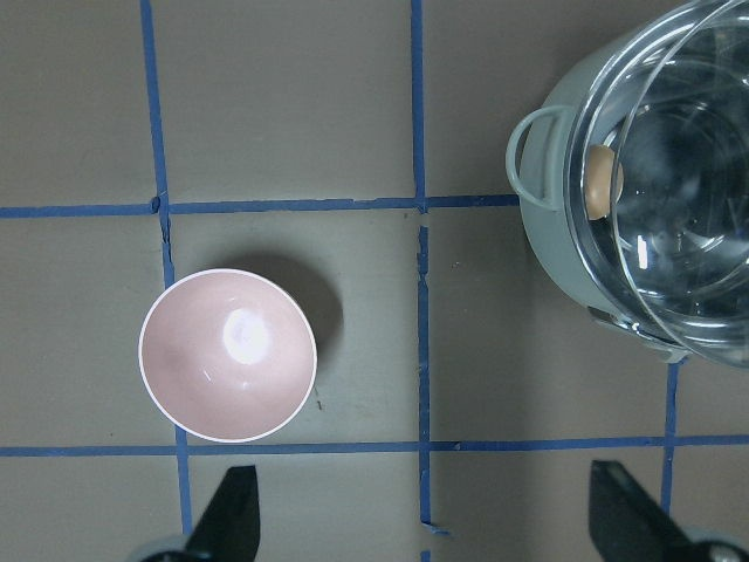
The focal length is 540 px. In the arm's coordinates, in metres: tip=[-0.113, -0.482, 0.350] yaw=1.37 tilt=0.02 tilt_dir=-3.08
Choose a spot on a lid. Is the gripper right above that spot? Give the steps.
Lid: at (677, 223)
Spot straight below the gripper: (395, 307)
Error right in the image ≈ 0.243 m
Error up in the image ≈ 0.074 m
Image right, in the arm's axes = (cos(yaw), sin(yaw)) = (cos(1.37), sin(1.37)) = (0.199, 0.980)
Image up, in the arm's axes = (-sin(yaw), cos(yaw)) = (-0.980, 0.199)
Move = error right * image right + error up * image up = 0.243 * (0.199, 0.980) + 0.074 * (-0.980, 0.199) = (-0.024, 0.253) m
Goal = tip + move = (-0.113, -0.482) + (-0.024, 0.253) = (-0.137, -0.229) m
Distance to move = sqrt((-0.024)^2 + 0.253^2) = 0.254 m
Lined up (within 0.02 m)? 0.254 >= 0.02, so no
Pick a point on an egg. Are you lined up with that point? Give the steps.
Egg: at (599, 169)
Spot straight below the gripper: (395, 307)
Error right in the image ≈ 0.159 m
Error up in the image ≈ 0.117 m
Image right, in the arm's axes = (cos(yaw), sin(yaw)) = (cos(1.37), sin(1.37)) = (0.199, 0.980)
Image up, in the arm's axes = (-sin(yaw), cos(yaw)) = (-0.980, 0.199)
Move = error right * image right + error up * image up = 0.159 * (0.199, 0.980) + 0.117 * (-0.980, 0.199) = (-0.083, 0.179) m
Goal = tip + move = (-0.113, -0.482) + (-0.083, 0.179) = (-0.196, -0.303) m
Distance to move = sqrt((-0.083)^2 + 0.179^2) = 0.197 m
Lined up (within 0.02 m)? 0.197 >= 0.02, so no
